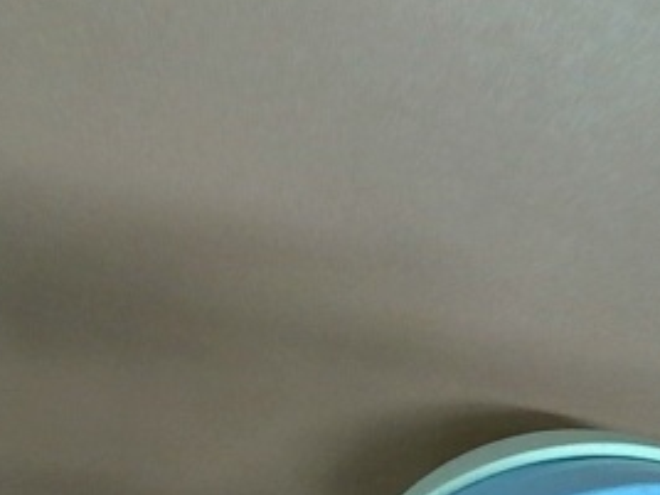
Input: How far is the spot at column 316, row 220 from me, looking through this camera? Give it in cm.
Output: 26.3 cm.
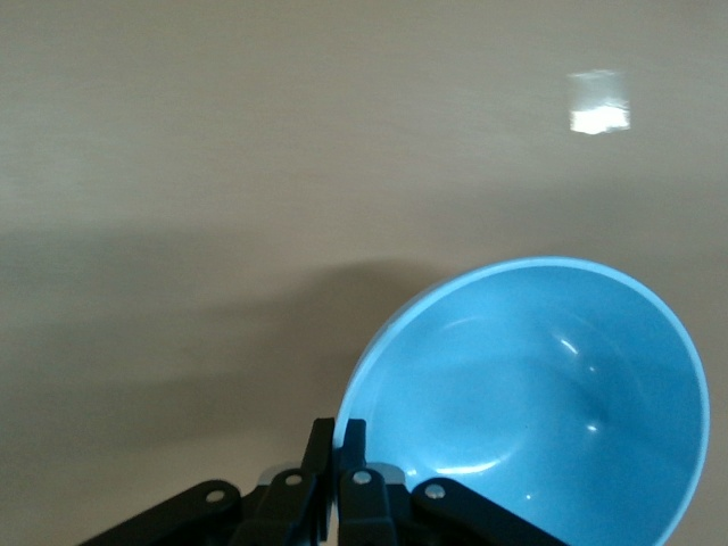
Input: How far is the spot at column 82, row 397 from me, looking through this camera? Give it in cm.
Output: 22.8 cm.
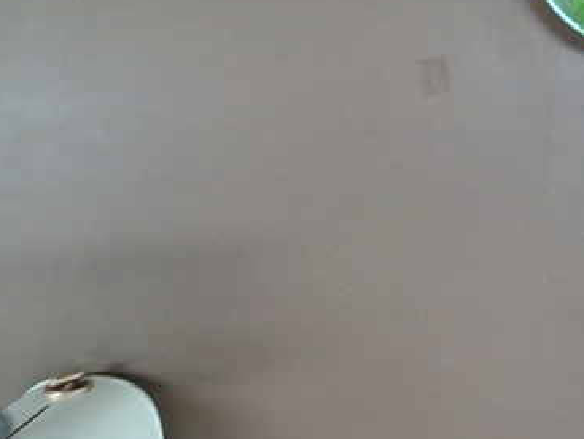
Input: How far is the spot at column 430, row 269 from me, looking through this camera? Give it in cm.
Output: 53.7 cm.
